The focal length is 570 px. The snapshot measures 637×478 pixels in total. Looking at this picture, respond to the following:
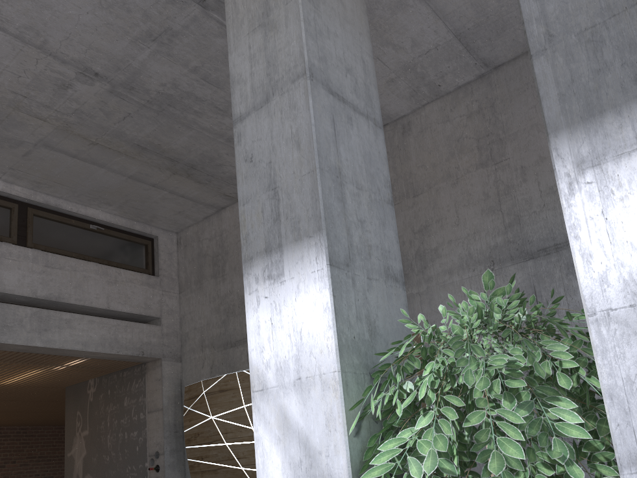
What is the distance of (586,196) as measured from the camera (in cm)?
141

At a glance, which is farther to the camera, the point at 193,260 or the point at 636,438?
the point at 193,260

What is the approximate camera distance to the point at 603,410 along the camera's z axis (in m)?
1.46

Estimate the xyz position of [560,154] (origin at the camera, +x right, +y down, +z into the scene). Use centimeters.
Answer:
(61, -21, 148)

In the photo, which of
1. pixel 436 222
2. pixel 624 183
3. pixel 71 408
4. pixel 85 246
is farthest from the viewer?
pixel 71 408

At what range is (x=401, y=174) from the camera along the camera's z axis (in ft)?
19.8

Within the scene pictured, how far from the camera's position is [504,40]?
17.4 ft

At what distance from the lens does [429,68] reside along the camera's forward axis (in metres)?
5.54

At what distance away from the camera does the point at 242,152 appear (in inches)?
90.8

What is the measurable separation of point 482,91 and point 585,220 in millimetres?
4567

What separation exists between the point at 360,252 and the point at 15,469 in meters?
13.8

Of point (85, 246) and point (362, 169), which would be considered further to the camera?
point (85, 246)

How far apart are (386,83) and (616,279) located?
15.2 feet

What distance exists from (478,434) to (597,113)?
0.84m

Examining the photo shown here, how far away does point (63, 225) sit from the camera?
710 cm

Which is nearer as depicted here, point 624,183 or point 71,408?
point 624,183

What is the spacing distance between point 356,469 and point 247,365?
209 inches

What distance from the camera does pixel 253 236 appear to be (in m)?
2.15

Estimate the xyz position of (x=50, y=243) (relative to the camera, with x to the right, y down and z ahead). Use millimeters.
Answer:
(-3211, 60, 6873)

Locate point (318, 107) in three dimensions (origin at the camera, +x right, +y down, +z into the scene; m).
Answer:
(0.00, -0.47, 2.15)

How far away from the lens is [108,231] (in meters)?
7.53

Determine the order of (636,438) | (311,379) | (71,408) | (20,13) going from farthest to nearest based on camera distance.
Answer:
(71,408) > (20,13) > (311,379) > (636,438)

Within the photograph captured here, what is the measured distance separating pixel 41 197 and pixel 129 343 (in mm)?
2012
